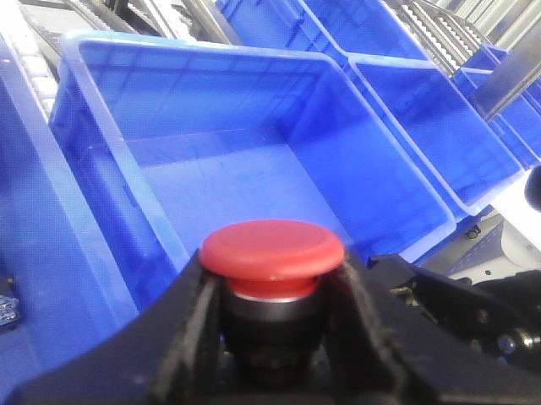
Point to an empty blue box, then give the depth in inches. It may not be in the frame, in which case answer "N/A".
column 221, row 169, 24.0 inches

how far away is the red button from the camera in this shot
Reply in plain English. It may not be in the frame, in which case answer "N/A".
Maybe 4.3 inches.

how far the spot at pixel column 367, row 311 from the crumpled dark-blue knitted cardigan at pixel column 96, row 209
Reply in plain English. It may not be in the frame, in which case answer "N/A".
N/A

